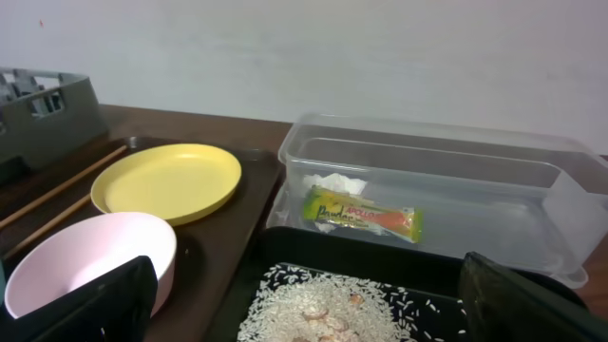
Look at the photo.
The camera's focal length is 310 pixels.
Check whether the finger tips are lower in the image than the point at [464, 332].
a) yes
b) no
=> b)
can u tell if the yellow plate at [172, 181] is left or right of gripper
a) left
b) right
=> a)
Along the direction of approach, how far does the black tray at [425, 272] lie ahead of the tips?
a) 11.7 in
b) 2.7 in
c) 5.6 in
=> c)
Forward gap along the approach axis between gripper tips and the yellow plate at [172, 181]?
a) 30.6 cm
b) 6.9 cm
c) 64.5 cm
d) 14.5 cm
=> a)
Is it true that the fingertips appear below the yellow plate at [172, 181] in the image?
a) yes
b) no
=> a)
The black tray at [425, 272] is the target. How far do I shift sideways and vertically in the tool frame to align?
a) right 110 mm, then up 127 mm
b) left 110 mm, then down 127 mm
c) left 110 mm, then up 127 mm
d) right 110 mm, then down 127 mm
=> d)
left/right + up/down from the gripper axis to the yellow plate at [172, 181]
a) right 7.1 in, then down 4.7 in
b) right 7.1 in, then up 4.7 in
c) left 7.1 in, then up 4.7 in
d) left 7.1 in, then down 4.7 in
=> d)
